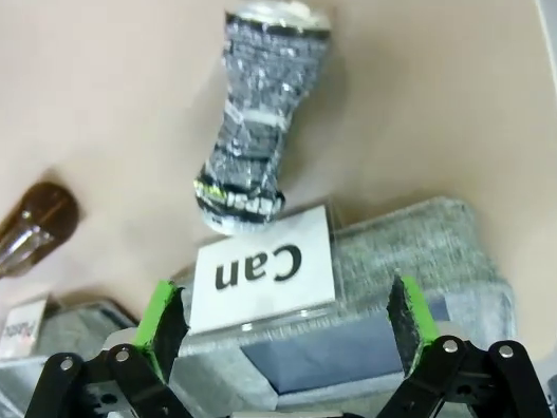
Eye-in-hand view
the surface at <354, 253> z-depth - 9.7 inches
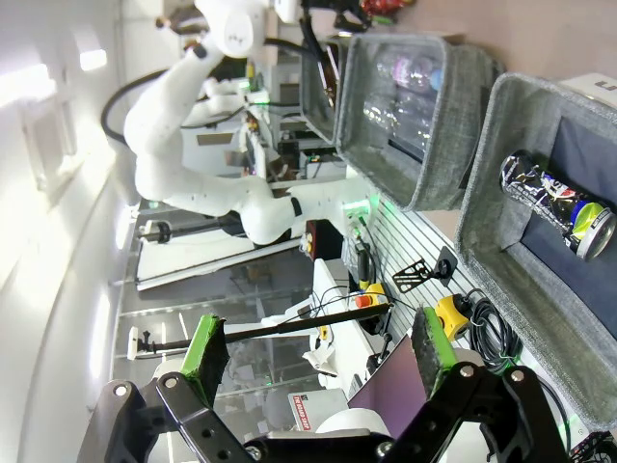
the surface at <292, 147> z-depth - 105.3 inches
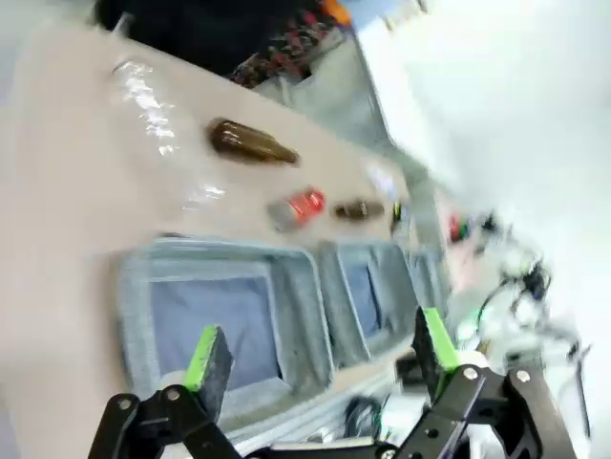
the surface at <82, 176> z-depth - 13.6 inches
